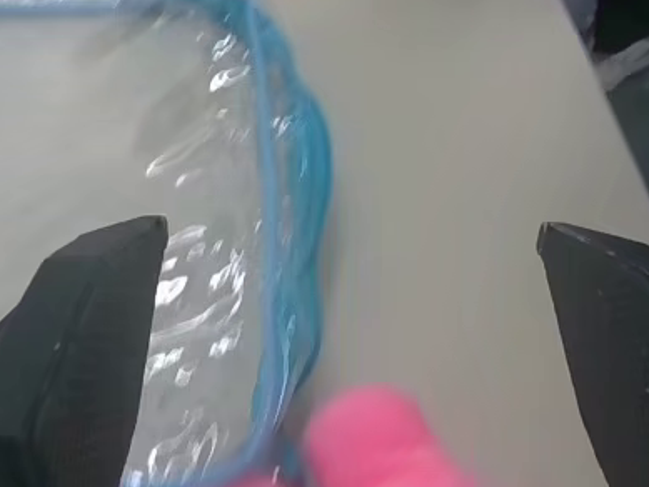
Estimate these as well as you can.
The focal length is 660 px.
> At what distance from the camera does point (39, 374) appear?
Approx. 62 millimetres.
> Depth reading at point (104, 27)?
Approx. 327 millimetres.
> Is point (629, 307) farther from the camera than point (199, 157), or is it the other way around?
Point (199, 157).
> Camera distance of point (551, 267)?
Approx. 102 millimetres.
